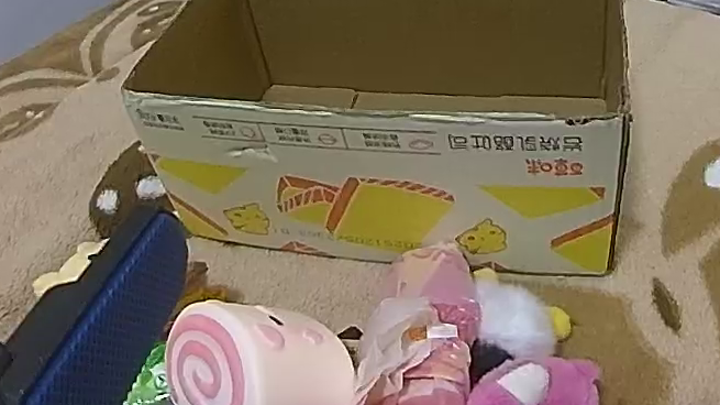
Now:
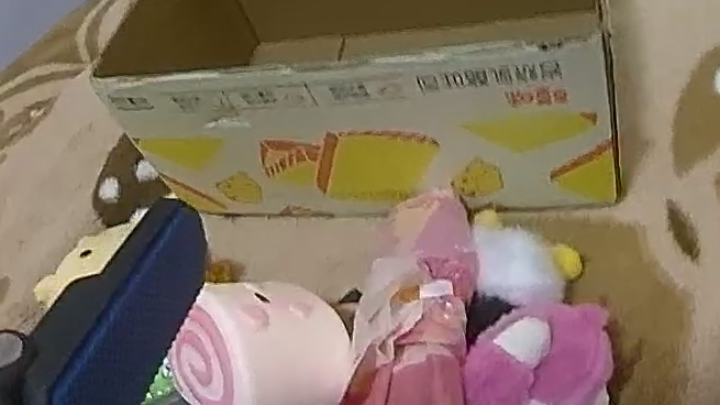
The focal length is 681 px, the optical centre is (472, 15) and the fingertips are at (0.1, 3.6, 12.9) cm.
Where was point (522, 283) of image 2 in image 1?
[521, 336]
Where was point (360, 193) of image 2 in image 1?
[367, 238]
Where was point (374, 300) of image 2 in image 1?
[386, 335]
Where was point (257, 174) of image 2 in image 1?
[269, 207]
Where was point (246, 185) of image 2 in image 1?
[255, 216]
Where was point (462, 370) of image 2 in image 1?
out of view
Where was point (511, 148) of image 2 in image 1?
[521, 212]
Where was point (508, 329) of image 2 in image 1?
[512, 373]
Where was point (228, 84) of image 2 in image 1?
[265, 117]
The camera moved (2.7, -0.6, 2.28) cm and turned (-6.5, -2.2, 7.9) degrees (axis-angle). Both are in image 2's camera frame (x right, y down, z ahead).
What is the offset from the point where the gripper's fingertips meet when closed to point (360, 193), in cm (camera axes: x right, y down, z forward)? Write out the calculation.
Match in image 1: (367, 238)
Lens distortion: small
Corrected for the turn = (367, 238) rotated by (6.5, 2.2, -7.9) degrees = (422, 165)
Parallax in x = 422 - 360 = 62 px
Pixels from centre = 422 - 472 = -50 px
Depth = (focal length * move right - pixels from centre * move ahead) / parallax = (681 * 2.7 - (-50) * 2.28) / 62 = (1838.7 - (-114)) / 62 = 1952.7 / 62 = 31.5 cm
Right of the camera: about -5.4 cm
Down from the camera: about 8.5 cm
From the fingertips = (right, down, depth) - fingertips = (-5.4, 8.5, 31.5) - (0.1, 3.6, 12.9) = (-5.5, 4.9, 18.6) cm
Between the fingers? no
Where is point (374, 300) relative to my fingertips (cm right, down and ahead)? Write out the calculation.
Match in image 1: (386, 335)
Lens distortion: significant, but it mostly cancels in the depth
Corrected for the turn = (386, 335) rotated by (6.5, 2.2, -7.9) degrees = (453, 251)
Parallax in x = 453 - 374 = 79 px
Pixels from centre = 453 - 472 = -19 px
Depth = (focal length * move right - pixels from centre * move ahead) / parallax = (681 * 2.7 - (-19) * 2.28) / 79 = (1838.7 - (-43.32)) / 79 = 1882.02 / 79 = 23.8 cm
Right of the camera: about -3.7 cm
Down from the camera: about 10.7 cm
From the fingertips = (right, down, depth) - fingertips = (-3.7, 10.7, 23.8) - (0.1, 3.6, 12.9) = (-3.8, 7.1, 10.9) cm
Between the fingers? no
